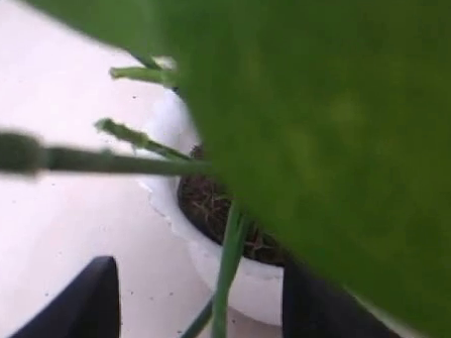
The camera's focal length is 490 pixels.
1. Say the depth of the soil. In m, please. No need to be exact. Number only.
0.20
